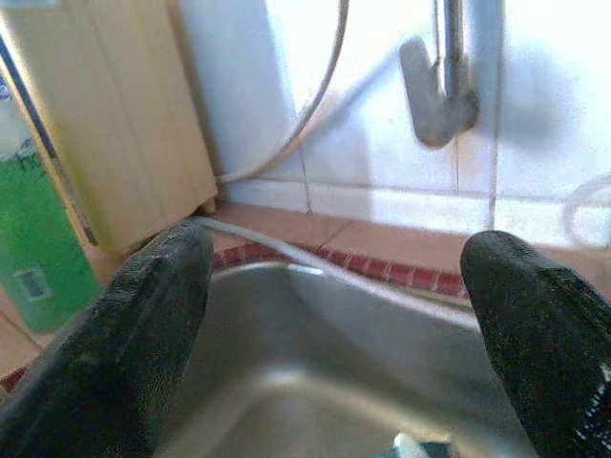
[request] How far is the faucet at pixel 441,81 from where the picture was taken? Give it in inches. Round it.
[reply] Approximately 10 in.
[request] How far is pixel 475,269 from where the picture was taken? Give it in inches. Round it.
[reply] Approximately 4 in.
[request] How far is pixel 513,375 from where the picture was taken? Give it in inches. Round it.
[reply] Approximately 3 in.
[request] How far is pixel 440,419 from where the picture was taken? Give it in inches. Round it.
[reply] Approximately 12 in.
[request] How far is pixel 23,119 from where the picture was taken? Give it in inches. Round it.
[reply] Approximately 11 in.
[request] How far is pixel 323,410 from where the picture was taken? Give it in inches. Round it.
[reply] Approximately 14 in.
